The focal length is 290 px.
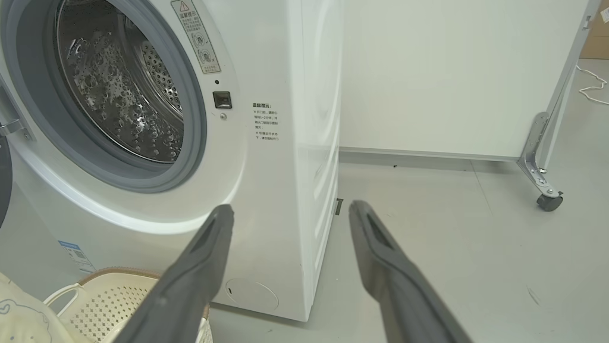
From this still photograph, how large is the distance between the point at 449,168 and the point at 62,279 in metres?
1.206

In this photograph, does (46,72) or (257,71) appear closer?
(257,71)

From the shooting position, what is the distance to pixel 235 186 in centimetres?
41.6

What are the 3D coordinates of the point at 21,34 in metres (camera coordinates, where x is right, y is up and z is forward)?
(-0.391, 0.189, 0.377)

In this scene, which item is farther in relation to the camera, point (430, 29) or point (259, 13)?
point (430, 29)

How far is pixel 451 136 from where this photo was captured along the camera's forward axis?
0.976 m

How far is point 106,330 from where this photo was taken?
0.541m

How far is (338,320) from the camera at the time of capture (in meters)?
0.603

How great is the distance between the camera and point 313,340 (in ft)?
1.870

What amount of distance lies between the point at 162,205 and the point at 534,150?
1.074 metres

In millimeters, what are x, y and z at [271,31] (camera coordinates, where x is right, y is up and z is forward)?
(-33, 136, 287)

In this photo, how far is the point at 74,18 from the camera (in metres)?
0.451

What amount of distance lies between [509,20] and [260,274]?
2.868ft

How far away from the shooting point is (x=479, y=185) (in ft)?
3.177

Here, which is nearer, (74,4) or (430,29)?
(74,4)

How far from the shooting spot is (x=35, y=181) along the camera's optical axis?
51.8 cm

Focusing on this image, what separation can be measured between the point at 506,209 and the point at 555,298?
29.5 cm

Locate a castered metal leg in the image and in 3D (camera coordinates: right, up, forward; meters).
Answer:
[547,200], at (0.680, -0.083, 0.842)
